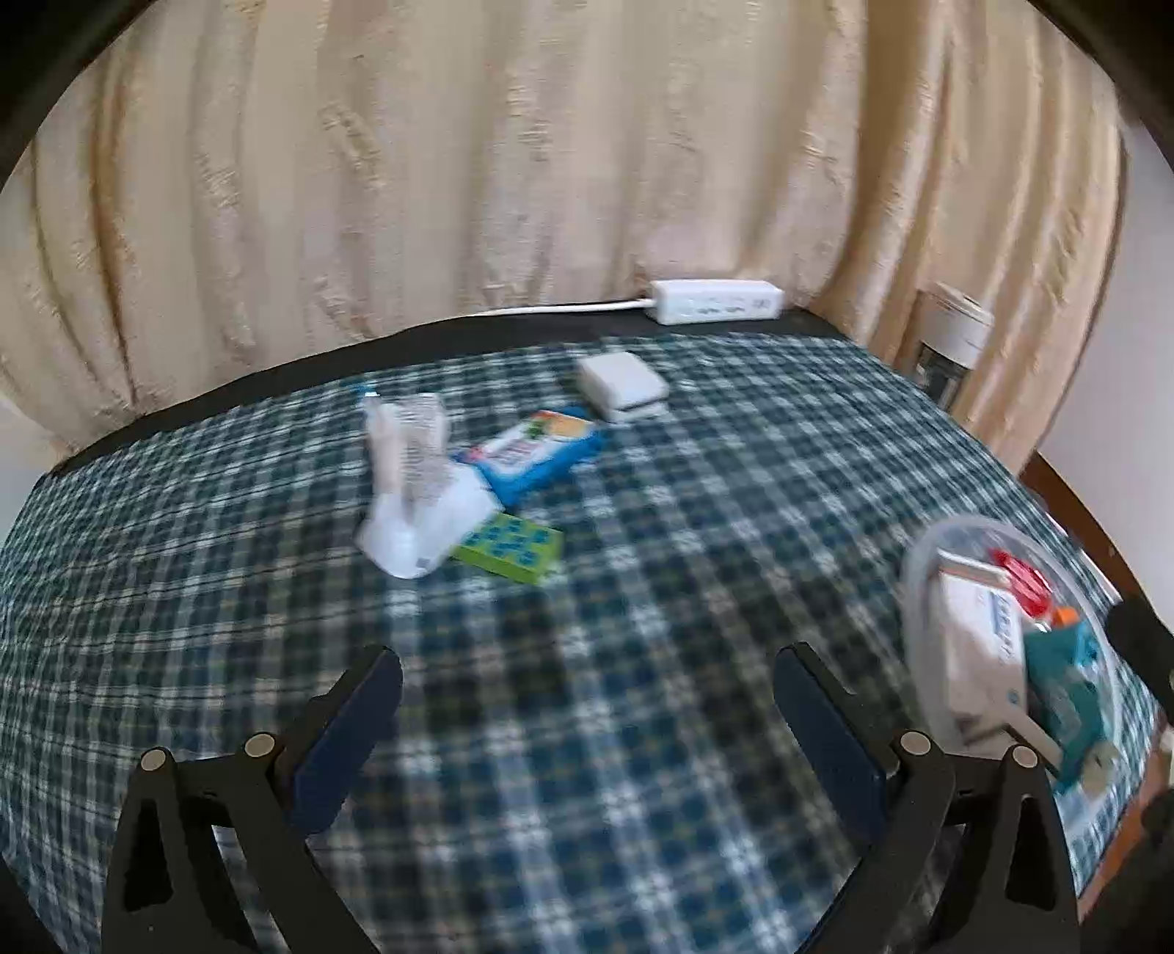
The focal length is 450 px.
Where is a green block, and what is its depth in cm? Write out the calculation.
Position in the image: (509, 547)
Edges: (499, 575), (520, 517)
Apparent span = √((520 − 499)² + (575 − 517)²) = 62 px
Physical span ≈ 3.3 cm
Distance = focal length × physical span ÷ apparent span = 450 × 3.3 ÷ 62 = 24.0 cm
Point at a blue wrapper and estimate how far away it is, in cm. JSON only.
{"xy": [539, 452], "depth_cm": 26.6}
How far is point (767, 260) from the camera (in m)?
0.478
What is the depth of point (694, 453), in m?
0.307
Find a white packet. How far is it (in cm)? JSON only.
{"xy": [412, 492], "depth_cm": 21.1}
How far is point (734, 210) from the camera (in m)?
0.420
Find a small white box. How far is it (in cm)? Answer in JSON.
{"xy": [621, 386], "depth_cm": 31.3}
